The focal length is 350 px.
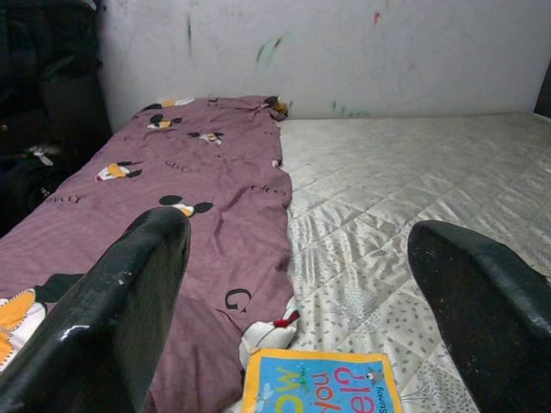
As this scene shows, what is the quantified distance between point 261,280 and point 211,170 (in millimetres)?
507

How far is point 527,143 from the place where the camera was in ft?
3.898

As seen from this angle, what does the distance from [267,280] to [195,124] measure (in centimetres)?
92.5

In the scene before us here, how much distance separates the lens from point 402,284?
1.956 feet

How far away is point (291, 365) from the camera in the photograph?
457 mm

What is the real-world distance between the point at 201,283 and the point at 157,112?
1045mm

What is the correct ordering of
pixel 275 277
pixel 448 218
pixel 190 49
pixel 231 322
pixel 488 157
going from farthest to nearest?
1. pixel 190 49
2. pixel 488 157
3. pixel 448 218
4. pixel 275 277
5. pixel 231 322

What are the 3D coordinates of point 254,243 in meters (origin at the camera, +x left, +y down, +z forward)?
(0.044, 0.070, 0.667)

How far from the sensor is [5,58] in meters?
1.013

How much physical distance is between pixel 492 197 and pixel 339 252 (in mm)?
465

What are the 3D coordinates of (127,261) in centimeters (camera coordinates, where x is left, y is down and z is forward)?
(2.9, 1.1, 6.7)

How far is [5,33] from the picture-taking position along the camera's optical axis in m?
0.988

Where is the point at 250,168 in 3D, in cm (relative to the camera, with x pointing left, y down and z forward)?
(7.8, -11.1, 100.2)

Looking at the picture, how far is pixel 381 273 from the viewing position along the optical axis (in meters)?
0.625

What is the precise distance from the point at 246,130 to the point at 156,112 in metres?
0.408

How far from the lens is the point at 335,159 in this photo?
110.1cm

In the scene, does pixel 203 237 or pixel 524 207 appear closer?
pixel 203 237

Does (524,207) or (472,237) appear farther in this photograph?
(524,207)

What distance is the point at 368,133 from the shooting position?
1327mm

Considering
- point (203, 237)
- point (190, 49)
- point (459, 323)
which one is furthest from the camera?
point (190, 49)

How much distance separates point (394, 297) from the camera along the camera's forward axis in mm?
571

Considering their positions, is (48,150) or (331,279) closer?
(331,279)

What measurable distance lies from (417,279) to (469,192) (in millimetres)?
910
